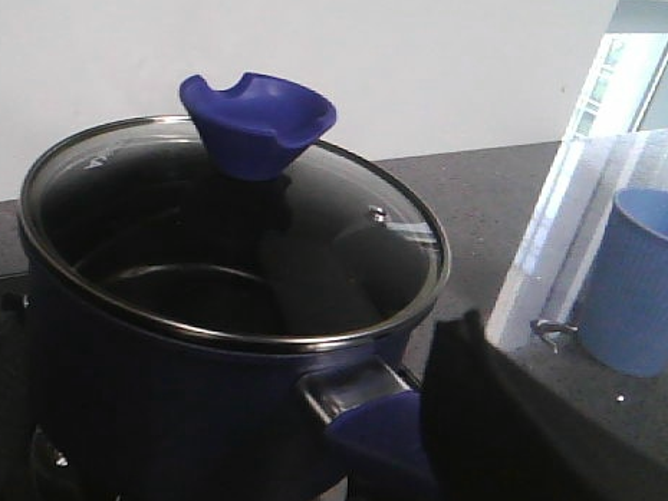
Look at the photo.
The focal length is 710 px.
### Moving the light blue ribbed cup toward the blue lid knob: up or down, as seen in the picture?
up

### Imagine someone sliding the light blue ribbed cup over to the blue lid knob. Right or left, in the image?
left

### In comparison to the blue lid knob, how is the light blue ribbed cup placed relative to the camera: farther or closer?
farther

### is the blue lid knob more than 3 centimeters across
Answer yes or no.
yes

